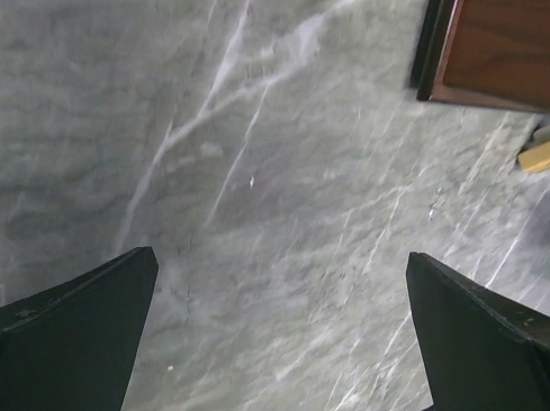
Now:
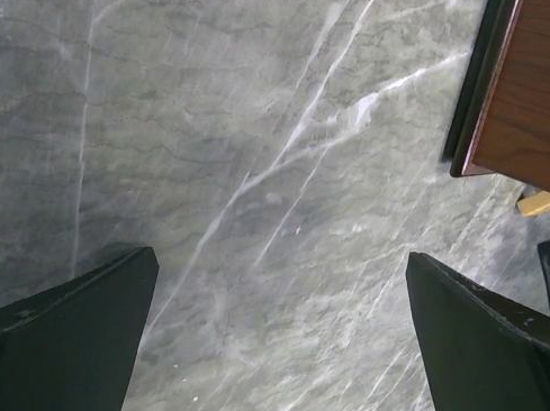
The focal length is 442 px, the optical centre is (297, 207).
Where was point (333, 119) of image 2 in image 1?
[268, 52]
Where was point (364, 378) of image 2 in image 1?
[375, 335]
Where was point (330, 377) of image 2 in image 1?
[331, 337]
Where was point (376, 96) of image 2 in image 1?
[321, 18]
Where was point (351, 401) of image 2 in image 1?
[364, 359]
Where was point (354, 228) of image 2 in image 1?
[326, 175]
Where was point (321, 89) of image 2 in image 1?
[243, 17]
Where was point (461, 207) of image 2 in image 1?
[465, 140]
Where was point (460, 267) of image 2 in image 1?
[476, 209]
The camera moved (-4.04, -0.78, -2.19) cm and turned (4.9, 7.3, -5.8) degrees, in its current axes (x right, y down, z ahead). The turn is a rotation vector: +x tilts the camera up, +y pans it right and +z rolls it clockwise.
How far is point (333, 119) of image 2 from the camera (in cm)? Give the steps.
Match in image 1: (268, 52)
Lens distortion: small
Without the rotation = (268, 52) rotated by (-4.9, -7.3, 5.8) degrees = (226, 87)
Disparity in x = 226 − 333 = -107 px
Pixels from centre = 226 − 297 = -71 px
Depth = (focal length × move right − pixels from centre × move ahead) / disparity = (442 × (-4.04) − (-71) × (-2.19)) / (-107) = (-1785.68 − 155.49) / (-107) = -1941.17 / (-107) = 18.1 cm
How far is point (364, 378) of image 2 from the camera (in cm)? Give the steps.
Match in image 1: (375, 335)
Lens distortion: small
Without the rotation = (375, 335) rotated by (-4.9, -7.3, 5.8) degrees = (304, 380)
Disparity in x = 304 − 364 = -60 px
Pixels from centre = 304 − 297 = 7 px
Depth = (focal length × move right − pixels from centre × move ahead) / disparity = (442 × (-4.04) − 7 × (-2.19)) / (-60) = (-1785.68 − (-15.33)) / (-60) = -1770.35 / (-60) = 29.5 cm
